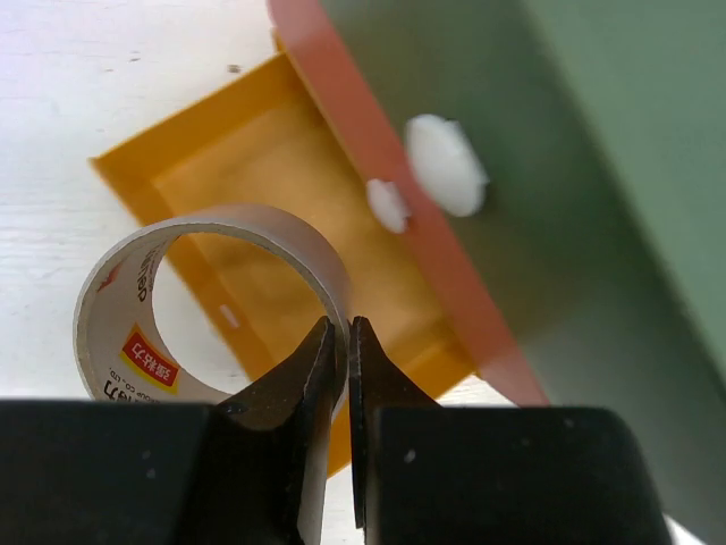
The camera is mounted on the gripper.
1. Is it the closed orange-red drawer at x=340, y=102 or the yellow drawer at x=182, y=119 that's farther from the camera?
yellow drawer
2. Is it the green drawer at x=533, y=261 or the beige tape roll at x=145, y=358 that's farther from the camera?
beige tape roll
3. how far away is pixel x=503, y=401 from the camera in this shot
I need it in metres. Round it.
0.29
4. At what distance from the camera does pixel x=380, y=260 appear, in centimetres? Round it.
27
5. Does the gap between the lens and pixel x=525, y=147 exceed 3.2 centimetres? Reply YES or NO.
YES
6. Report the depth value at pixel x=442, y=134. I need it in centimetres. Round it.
9
